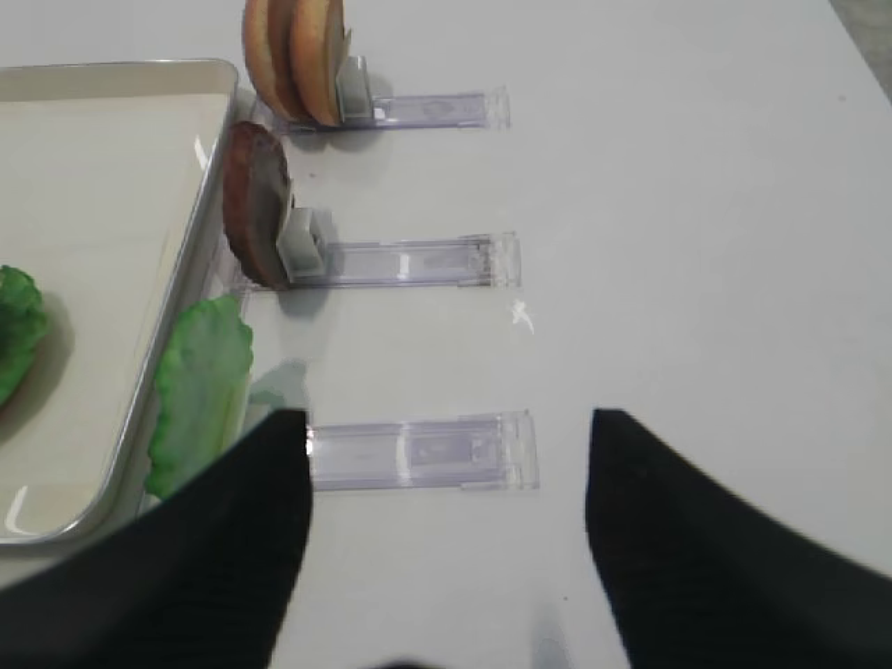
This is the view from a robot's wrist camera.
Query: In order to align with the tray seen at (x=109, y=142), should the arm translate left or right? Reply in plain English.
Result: Relative to the end effector, the tray seen at (x=109, y=142) falls on the left.
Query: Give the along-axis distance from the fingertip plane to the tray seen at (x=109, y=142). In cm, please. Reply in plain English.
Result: The forward distance from the fingertips along the approach axis to the tray seen at (x=109, y=142) is 32.0 cm.
